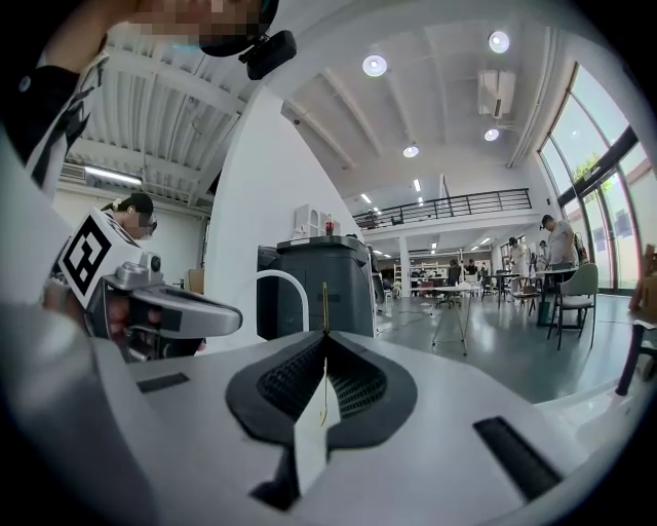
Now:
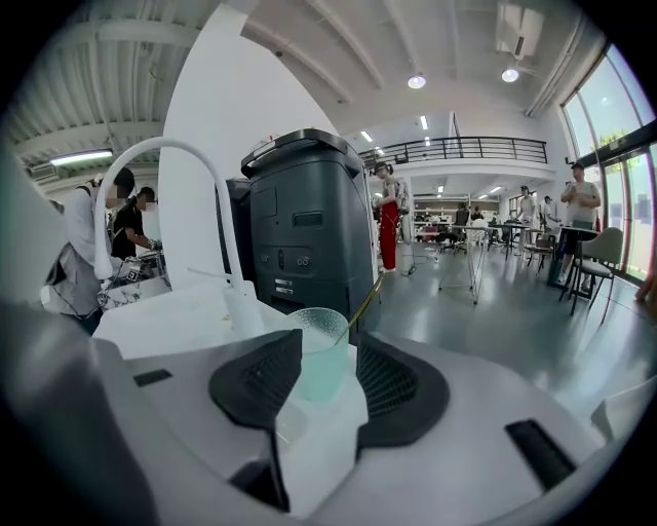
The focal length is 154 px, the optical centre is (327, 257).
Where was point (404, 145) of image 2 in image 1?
[400, 208]
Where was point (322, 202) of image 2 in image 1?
[340, 287]
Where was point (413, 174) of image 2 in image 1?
[408, 233]
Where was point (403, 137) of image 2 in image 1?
[399, 199]
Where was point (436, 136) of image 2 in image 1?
[428, 197]
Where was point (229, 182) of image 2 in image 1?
[258, 249]
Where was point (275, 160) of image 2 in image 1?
[305, 248]
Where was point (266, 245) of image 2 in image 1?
[292, 310]
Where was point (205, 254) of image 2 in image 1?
[244, 314]
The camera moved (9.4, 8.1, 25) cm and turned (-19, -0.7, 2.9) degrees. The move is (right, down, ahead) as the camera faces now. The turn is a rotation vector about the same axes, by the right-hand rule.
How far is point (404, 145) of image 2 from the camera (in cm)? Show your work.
Match in image 1: (400, 208)
Lens distortion: too large to triangulate
Depth by eye ≈ 426.4 cm
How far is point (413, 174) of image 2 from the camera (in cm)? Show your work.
Match in image 1: (408, 233)
Lens distortion: too large to triangulate
Depth by eye ≈ 424.5 cm
